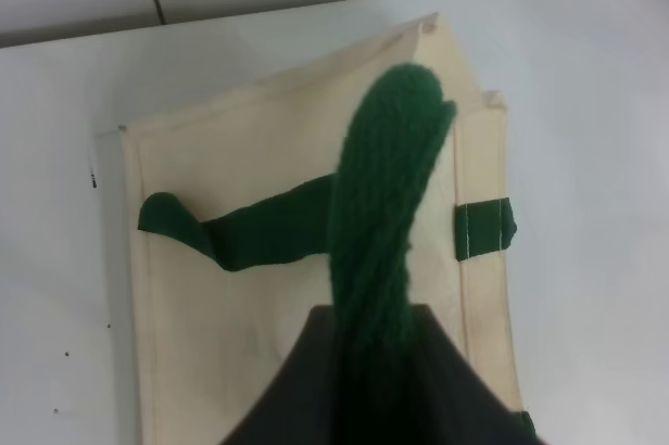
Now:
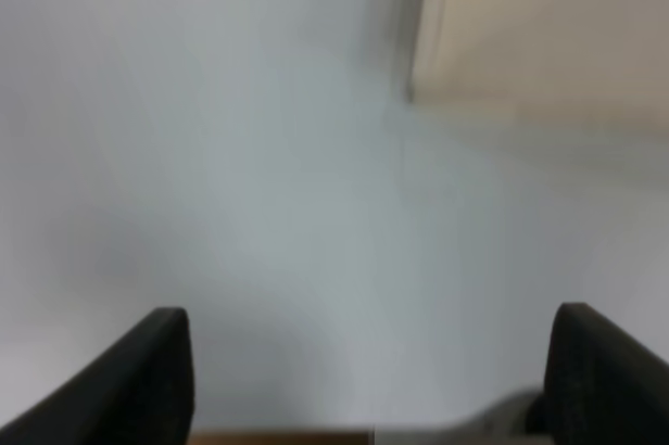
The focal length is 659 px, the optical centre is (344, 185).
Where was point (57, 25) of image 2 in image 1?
out of view
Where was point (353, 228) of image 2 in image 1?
out of view
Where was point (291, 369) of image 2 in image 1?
out of view
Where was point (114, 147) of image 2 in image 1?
out of view
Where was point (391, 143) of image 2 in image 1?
out of view
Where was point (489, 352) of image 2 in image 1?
out of view
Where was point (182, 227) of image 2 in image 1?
out of view
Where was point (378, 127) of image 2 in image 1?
out of view
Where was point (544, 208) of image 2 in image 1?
out of view
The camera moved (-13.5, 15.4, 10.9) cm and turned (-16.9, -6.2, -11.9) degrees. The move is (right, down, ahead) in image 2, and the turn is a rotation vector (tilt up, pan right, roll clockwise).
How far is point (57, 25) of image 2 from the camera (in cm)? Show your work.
In image 1: out of view, so can't triangulate
Depth by eye ≈ 37.9 cm
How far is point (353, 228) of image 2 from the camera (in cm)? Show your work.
In image 1: out of view, so can't triangulate
Depth by eye ≈ 39.1 cm
